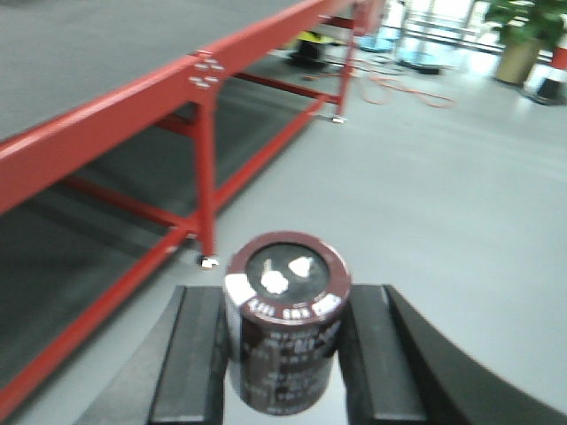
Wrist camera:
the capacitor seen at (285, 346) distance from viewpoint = 11cm
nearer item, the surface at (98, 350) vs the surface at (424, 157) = the surface at (98, 350)
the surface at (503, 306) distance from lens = 149cm
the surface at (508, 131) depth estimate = 244cm
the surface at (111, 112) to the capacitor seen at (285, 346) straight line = 92cm
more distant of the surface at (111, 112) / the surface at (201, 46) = the surface at (201, 46)
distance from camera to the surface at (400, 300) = 12cm
